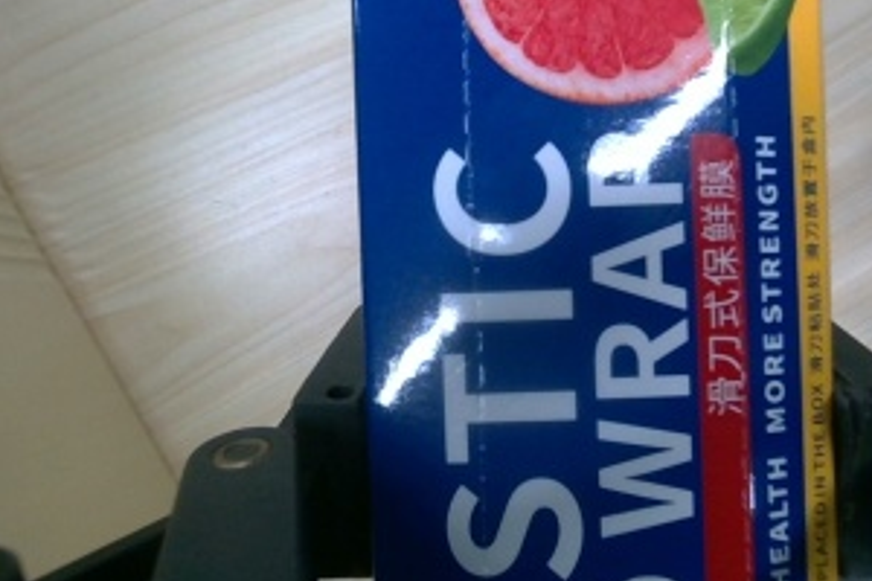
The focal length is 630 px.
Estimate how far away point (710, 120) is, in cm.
6.9
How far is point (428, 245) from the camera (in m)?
0.07
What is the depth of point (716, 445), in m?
0.07
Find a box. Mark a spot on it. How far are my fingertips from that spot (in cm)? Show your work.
Where the fingertips would meet: pixel (571, 338), depth ≈ 11.4 cm
Box: pixel (585, 384), depth ≈ 6.9 cm
Ahead = object depth − fingertip depth = 6.9 − 11.4 = -4.5 cm
Right of the fingertips ≈ -0.2 cm
Down from the fingertips ≈ 0.2 cm
Distance = √(ahead² + right² + down²) = √((-4.5)² + (-0.2)² + 0.2²) = 4.5 cm
